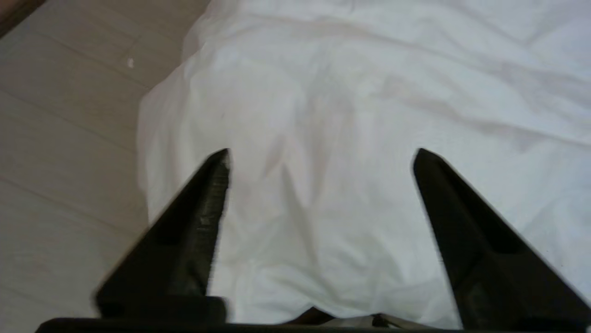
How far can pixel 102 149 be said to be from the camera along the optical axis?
2.662 ft

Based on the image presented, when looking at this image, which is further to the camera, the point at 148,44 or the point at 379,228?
the point at 148,44

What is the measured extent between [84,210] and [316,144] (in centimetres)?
73.5

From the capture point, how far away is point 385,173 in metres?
0.302

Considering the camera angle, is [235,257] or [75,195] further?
[75,195]

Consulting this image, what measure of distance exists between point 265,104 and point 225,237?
14.5 centimetres

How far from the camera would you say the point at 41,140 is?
0.774 m

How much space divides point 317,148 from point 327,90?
63mm

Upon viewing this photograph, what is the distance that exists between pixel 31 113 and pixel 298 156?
0.851m

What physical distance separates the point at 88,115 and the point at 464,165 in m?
0.918

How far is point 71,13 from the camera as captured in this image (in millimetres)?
879

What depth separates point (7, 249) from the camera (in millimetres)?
696

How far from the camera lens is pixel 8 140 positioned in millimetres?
753

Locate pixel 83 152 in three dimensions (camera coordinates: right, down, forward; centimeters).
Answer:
(-57.0, -4.9, 79.6)

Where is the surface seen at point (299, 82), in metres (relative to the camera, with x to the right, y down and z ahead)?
(0.003, -0.093, 0.319)

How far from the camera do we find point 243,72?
0.319 m

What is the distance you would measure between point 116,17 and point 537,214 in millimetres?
1134

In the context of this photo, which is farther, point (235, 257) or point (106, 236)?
point (106, 236)

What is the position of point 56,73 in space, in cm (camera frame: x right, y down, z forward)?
(-66.8, -26.9, 82.5)

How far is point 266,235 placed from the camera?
319 millimetres

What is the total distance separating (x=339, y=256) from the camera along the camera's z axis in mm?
307
